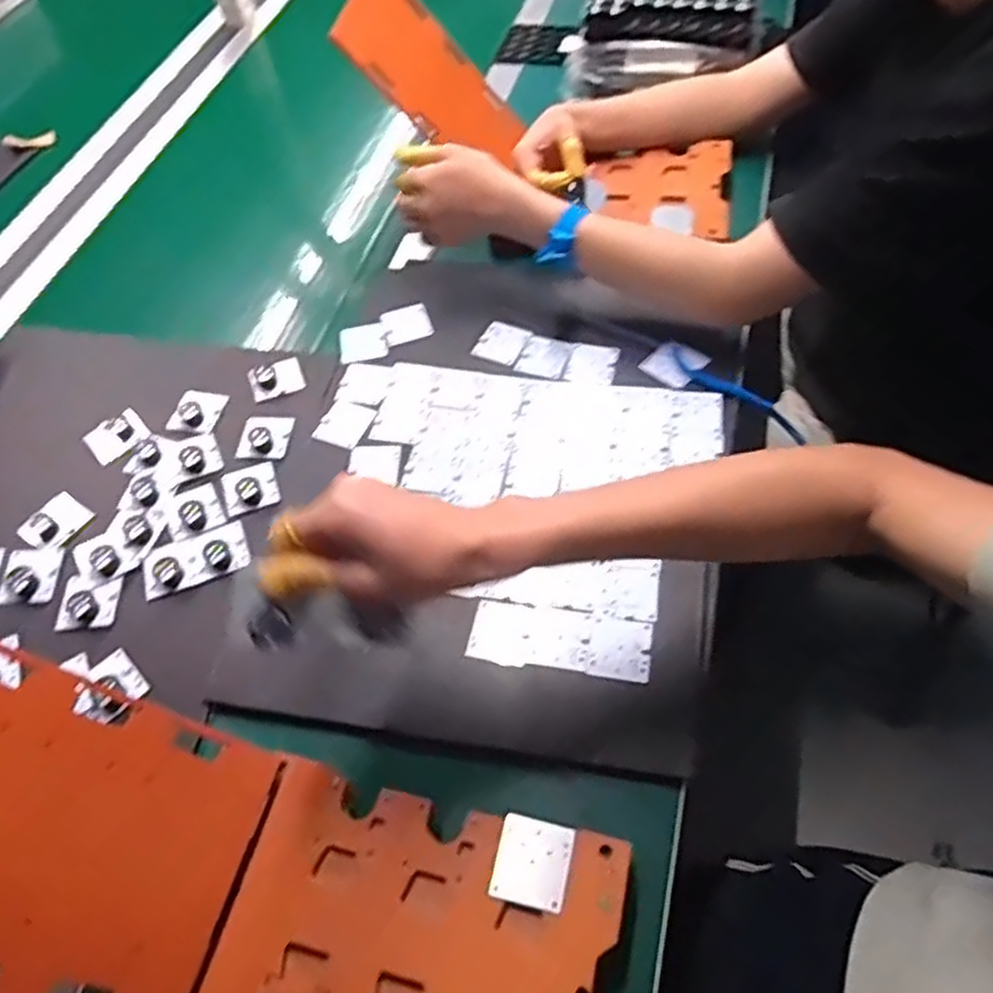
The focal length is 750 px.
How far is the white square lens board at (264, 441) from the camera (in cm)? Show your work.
Endpoints: (235, 457), (293, 419)
Real size ≈ 6.7 cm
Apparent size = √((293 − 235)² + (457 − 419)²) = 69 px
Depth = focal length × real size / apparent size = 750 × 6.7 / 69 = 72.8 cm
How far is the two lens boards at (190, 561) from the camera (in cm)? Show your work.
Endpoints: (143, 577), (247, 543)
Real size ≈ 9.4 cm
Apparent size = √((247 − 143)² + (577 − 543)²) = 109 px
Depth = focal length × real size / apparent size = 750 × 9.4 / 109 = 64.7 cm
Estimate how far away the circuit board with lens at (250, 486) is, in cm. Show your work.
Endpoints: (223, 498), (277, 483)
Real size ≈ 5.2 cm
Apparent size = √((277 − 223)² + (498 − 483)²) = 56 px
Depth = focal length × real size / apparent size = 750 × 5.2 / 56 = 69.6 cm
